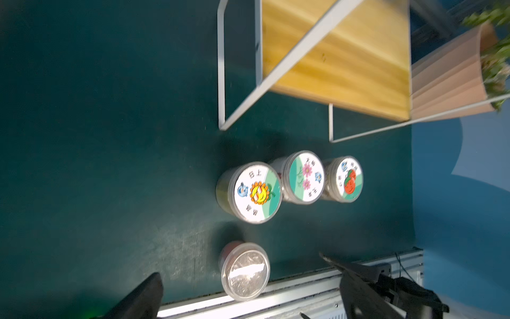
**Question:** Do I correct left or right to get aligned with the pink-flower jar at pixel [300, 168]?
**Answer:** right

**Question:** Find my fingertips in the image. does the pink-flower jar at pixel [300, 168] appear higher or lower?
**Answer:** higher

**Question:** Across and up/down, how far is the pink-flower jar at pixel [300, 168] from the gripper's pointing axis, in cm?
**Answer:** right 7.9 centimeters; down 4.1 centimeters

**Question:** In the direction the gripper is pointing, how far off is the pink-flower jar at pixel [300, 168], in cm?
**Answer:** about 20.0 centimeters

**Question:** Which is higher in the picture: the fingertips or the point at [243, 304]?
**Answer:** the fingertips

